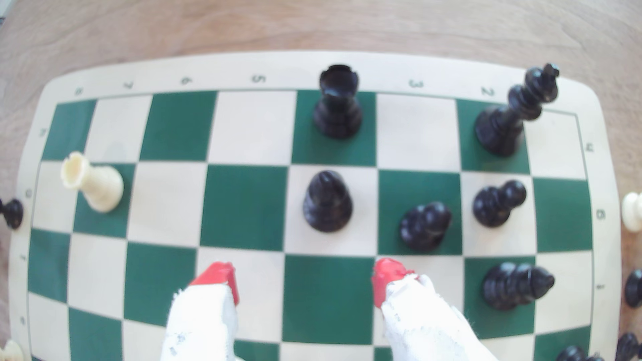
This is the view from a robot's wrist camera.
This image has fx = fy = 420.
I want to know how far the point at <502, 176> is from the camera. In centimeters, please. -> 17.7 centimeters
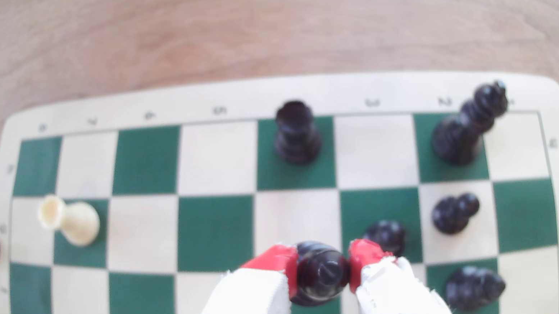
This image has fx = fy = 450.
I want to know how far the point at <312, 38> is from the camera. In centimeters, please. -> 22.8 centimeters
